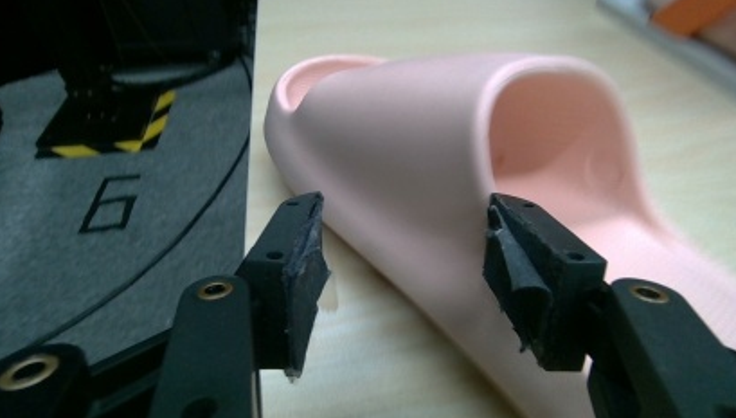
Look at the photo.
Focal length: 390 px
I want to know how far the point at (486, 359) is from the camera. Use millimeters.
about 127 mm
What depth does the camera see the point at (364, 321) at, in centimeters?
about 15.2 cm
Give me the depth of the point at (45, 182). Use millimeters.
about 1095 mm
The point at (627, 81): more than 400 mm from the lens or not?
no
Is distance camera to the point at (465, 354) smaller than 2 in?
no
